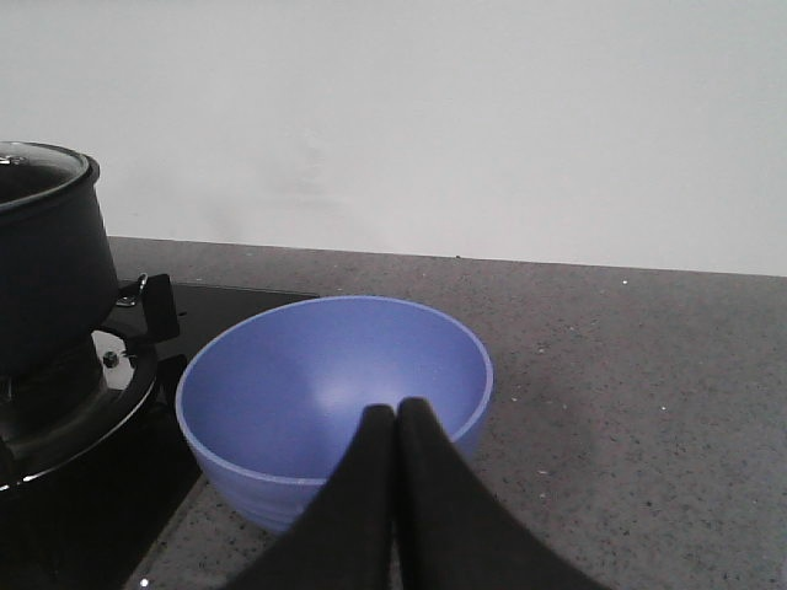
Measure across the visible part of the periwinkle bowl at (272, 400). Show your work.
Real span ≈ 14.6 cm
Edges: (193, 453), (479, 339)
Apparent span = √((479 − 193)² + (453 − 339)²) = 308 px
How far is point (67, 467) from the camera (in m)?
0.33
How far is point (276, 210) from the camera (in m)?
0.60
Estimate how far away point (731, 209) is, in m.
0.50
